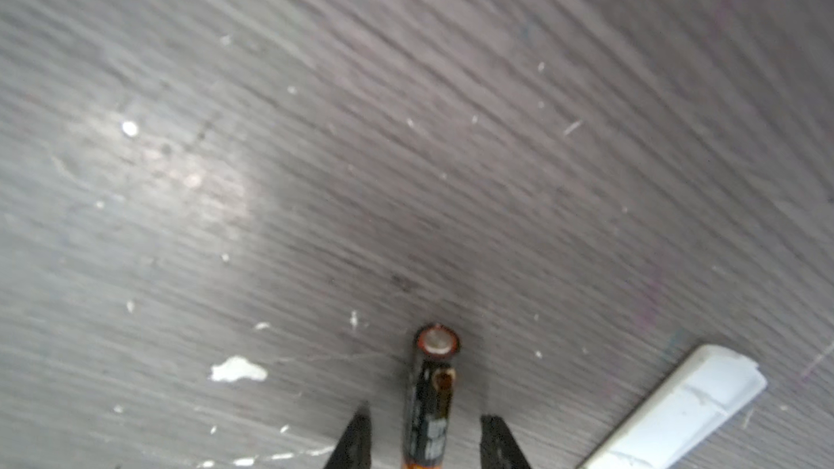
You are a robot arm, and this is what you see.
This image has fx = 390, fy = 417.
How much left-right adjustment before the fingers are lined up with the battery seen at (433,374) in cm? 0.2 cm right
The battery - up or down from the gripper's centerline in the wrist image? up
